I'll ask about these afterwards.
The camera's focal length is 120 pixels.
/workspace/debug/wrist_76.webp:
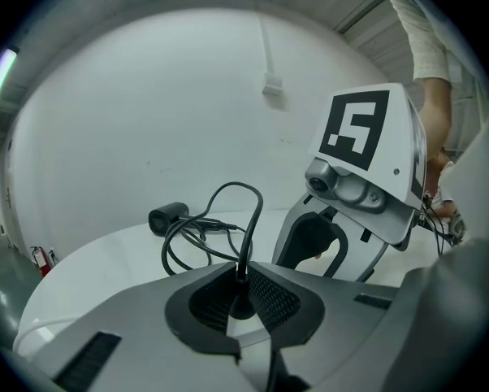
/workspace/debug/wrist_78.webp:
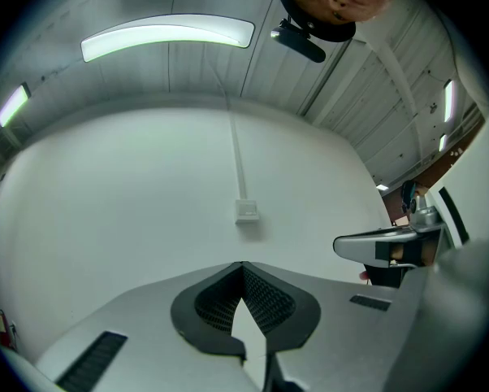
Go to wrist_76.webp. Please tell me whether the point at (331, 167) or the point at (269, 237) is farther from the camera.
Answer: The point at (269, 237).
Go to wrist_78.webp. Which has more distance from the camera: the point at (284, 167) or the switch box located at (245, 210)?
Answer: The point at (284, 167).
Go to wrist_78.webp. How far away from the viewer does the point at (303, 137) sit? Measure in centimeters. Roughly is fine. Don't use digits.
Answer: Ninety-eight centimetres.
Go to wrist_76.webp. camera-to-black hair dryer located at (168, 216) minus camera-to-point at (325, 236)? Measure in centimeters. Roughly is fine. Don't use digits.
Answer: Thirteen centimetres.
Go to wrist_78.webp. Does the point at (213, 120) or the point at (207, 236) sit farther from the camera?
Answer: The point at (213, 120).
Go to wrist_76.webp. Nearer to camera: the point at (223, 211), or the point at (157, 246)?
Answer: The point at (157, 246).
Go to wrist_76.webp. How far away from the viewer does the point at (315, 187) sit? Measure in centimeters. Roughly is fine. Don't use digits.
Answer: Eleven centimetres.
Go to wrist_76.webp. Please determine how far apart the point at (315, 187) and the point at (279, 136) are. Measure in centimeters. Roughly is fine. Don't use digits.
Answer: Forty-eight centimetres.
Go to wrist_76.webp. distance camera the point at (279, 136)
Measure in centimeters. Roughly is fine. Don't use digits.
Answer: Fifty-one centimetres.
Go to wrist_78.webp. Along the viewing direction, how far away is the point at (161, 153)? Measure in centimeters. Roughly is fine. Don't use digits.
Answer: Fifty-two centimetres.
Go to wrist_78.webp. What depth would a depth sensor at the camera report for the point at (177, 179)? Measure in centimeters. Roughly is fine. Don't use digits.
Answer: Forty-eight centimetres.
